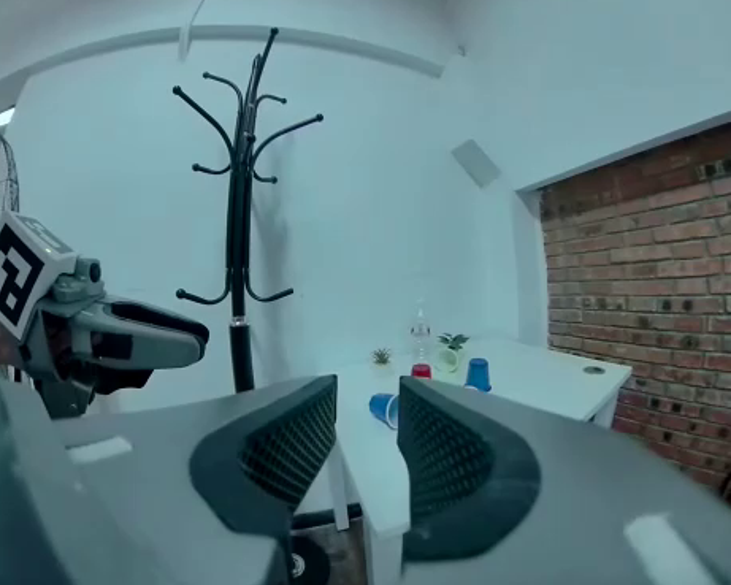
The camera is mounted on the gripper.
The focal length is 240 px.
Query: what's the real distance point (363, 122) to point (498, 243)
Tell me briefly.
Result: Somewhere around 77.7 centimetres.
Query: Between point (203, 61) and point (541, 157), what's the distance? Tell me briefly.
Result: ~143.8 centimetres
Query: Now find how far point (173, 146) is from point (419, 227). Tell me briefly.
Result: Straight line: 98.1 centimetres.
